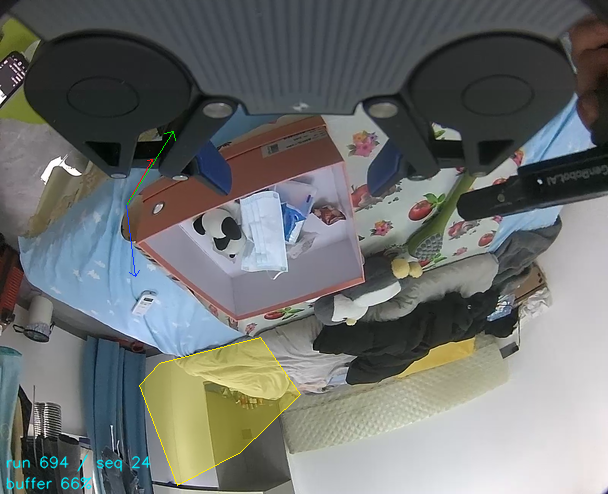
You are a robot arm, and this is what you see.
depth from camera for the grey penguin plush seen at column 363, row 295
72.0 cm

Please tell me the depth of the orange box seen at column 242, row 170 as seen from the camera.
35.9 cm

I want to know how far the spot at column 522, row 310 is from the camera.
158.7 cm

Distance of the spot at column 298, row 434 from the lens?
195.7 cm

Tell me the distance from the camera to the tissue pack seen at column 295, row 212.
45.7 cm

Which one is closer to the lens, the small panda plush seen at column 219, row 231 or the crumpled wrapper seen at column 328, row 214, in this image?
The small panda plush

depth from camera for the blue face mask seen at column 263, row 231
49.4 cm

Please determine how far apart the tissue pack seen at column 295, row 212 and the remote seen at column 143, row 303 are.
52.7 cm

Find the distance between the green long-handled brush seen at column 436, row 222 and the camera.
64.8 cm

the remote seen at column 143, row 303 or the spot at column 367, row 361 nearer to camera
The remote seen at column 143, row 303

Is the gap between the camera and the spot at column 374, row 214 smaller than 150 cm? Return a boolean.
True

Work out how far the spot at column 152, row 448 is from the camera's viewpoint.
180.4 cm

